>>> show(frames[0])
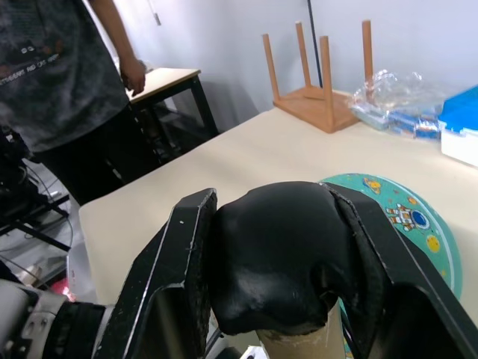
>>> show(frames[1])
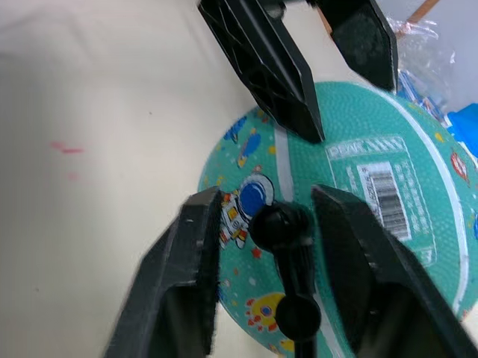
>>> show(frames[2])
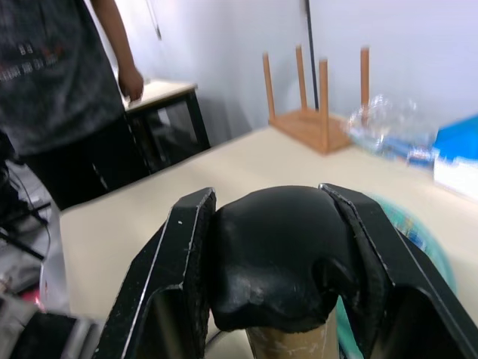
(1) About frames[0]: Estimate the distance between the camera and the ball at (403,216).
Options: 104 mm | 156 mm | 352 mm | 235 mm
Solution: 235 mm
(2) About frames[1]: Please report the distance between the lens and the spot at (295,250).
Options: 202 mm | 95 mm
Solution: 95 mm
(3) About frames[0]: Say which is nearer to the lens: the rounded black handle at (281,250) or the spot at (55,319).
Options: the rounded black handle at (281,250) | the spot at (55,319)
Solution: the rounded black handle at (281,250)
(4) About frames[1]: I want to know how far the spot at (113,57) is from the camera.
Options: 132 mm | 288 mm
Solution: 288 mm
